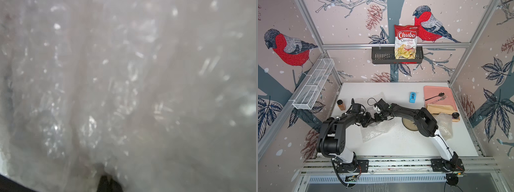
Can you estimate how far the spot at pixel (89, 18) is from the spot at pixel (91, 190) in centimetres?
roughly 9.0 cm
Find the real distance, not the image one, between the spot at pixel (119, 183) and the spot at pixel (121, 189). I need it in centimetres.
roughly 0.5 cm
So how far away from us is the spot at pixel (89, 18) in this picture in centimetres?
roughly 6.9 cm
Report the point-to-point distance between the spot at pixel (107, 184) and the spot at pixel (96, 27). I need it in centimetres.
roughly 7.0 cm
Checking: how far is the spot at pixel (119, 177) from my camera right now in centimetres?
roughly 9.2 cm
